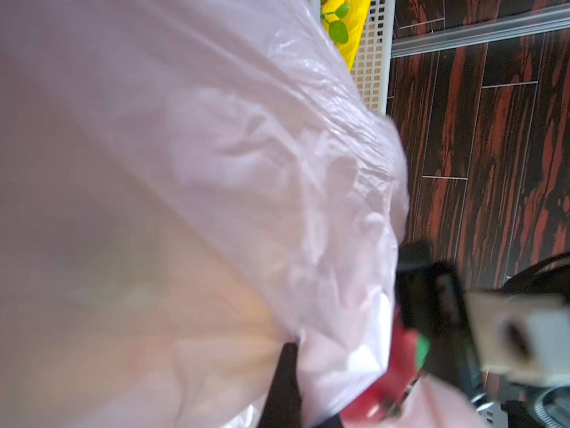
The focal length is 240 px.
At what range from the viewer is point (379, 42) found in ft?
1.313

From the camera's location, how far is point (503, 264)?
23.34 inches

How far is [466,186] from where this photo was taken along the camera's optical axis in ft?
2.092

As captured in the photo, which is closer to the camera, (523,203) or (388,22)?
(388,22)

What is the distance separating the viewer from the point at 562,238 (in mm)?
534

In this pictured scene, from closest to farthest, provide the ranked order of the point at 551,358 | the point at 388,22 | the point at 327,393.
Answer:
1. the point at 327,393
2. the point at 551,358
3. the point at 388,22

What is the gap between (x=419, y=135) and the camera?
2.305 ft

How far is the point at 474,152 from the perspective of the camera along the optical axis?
62.8cm

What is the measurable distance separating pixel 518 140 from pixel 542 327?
68.6cm

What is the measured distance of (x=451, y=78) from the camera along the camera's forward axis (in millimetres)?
659

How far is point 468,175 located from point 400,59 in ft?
1.255

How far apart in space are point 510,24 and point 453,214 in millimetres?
447

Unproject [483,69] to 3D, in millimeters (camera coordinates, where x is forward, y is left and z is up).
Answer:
(620, -519, 353)

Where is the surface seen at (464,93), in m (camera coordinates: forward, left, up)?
(0.641, -0.486, 0.303)

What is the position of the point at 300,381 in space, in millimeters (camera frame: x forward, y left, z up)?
(70, -5, -45)

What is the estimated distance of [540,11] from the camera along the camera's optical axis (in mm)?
535

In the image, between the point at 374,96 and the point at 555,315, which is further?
the point at 374,96

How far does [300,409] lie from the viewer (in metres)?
0.061

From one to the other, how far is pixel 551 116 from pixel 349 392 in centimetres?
81.7

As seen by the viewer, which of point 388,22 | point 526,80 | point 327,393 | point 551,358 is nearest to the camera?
point 327,393

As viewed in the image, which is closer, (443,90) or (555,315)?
(555,315)

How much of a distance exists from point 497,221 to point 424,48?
0.490 metres

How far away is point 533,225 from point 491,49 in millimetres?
429
